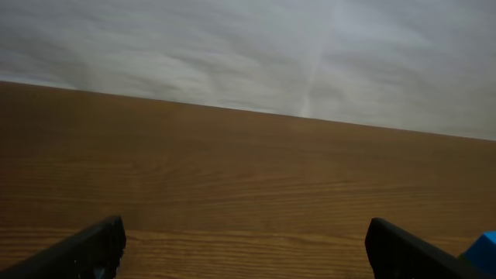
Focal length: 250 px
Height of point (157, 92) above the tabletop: 2.0 cm
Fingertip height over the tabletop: 17.4 cm
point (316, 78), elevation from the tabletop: 10.8 cm
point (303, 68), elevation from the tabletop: 12.6 cm
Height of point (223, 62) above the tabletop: 11.1 cm
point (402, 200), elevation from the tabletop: 0.0 cm
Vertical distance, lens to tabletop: 25.2 cm
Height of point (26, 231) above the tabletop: 0.0 cm
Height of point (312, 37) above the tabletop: 19.8 cm
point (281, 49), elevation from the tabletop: 16.2 cm
